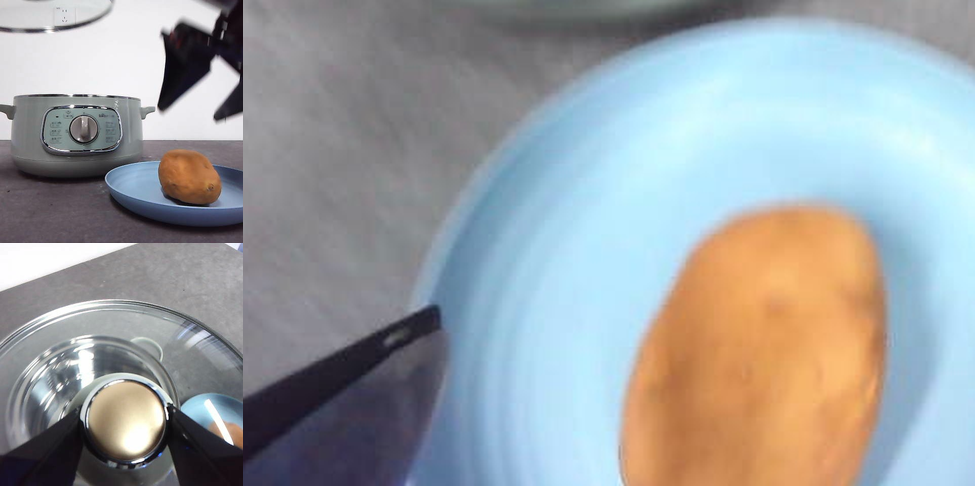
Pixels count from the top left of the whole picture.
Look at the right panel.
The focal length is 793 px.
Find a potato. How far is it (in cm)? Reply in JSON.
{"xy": [759, 379], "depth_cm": 17.0}
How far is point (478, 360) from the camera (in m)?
0.234
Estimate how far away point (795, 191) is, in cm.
24.7
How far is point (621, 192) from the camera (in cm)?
25.1
